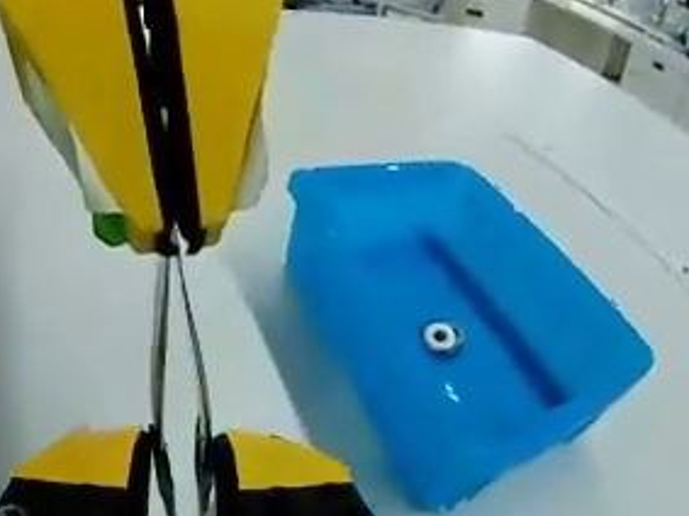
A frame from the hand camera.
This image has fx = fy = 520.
Distance from camera: which is greater, the spot at column 125, row 186 or the spot at column 505, row 234? Ranking the spot at column 125, row 186 and the spot at column 505, row 234 by depth, the farther comes out as the spot at column 505, row 234.
depth of the spot at column 312, row 422 By my estimate, the spot at column 312, row 422 is 0.205 m from the camera.
How far back from the lens is the spot at column 312, row 385? Relative to the camera, the spot at column 312, row 385 sits at a depth of 0.220 m.
